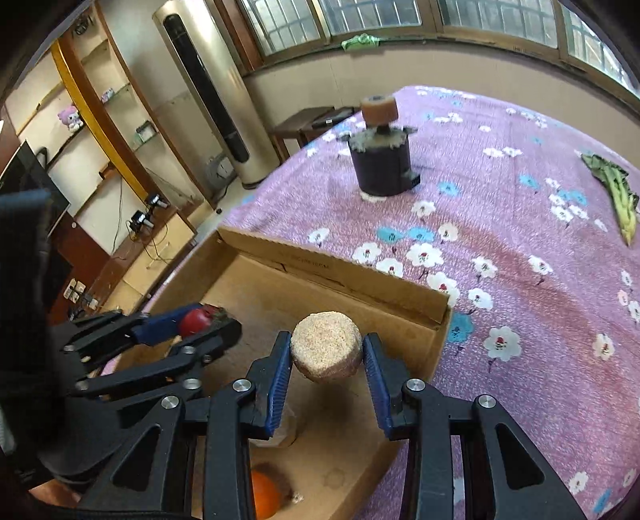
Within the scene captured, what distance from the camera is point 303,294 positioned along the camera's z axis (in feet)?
0.599

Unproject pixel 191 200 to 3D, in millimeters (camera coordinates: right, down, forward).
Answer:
(-1114, -617, 1746)

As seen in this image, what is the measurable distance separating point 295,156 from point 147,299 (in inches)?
64.49

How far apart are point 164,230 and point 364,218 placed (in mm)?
1565

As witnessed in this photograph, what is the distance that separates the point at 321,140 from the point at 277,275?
0.232 metres

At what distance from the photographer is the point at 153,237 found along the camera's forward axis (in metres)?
1.279

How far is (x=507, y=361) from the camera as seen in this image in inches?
4.57

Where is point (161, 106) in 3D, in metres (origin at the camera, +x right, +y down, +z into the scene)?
(-1.235, -1.266, 1.201)

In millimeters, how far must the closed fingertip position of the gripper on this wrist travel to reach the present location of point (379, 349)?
35

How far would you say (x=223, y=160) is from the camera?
5.957ft

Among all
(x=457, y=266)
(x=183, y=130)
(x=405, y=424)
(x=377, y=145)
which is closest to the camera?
(x=405, y=424)

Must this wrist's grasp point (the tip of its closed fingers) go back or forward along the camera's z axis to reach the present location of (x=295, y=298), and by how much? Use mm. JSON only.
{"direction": "forward", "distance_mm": 54}

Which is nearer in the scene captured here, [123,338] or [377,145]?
[123,338]

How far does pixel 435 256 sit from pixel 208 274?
0.198 meters

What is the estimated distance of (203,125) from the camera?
1528 millimetres

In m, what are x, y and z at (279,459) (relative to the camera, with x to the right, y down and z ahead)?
(-0.029, 0.113, 0.118)

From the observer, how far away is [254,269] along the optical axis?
0.211 meters

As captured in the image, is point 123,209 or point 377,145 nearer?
point 377,145

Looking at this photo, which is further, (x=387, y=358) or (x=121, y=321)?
(x=121, y=321)

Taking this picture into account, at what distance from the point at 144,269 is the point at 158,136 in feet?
3.112

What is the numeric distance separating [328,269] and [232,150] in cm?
180.2

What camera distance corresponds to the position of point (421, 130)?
0.946 ft

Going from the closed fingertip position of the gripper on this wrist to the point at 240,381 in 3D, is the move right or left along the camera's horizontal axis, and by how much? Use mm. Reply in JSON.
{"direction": "left", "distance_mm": 32}

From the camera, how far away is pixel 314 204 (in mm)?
245

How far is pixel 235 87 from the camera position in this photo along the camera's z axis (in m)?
1.209

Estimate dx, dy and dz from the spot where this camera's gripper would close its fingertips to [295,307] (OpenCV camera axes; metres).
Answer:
(-0.024, -0.013, 0.049)

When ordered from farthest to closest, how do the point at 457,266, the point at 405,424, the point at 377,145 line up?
the point at 377,145 → the point at 457,266 → the point at 405,424
